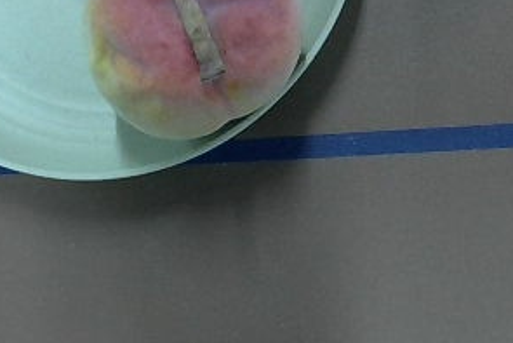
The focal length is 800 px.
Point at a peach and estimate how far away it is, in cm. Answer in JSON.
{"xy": [192, 9], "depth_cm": 27.8}
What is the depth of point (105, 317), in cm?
36.4
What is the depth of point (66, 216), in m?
0.36
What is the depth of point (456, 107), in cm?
34.0
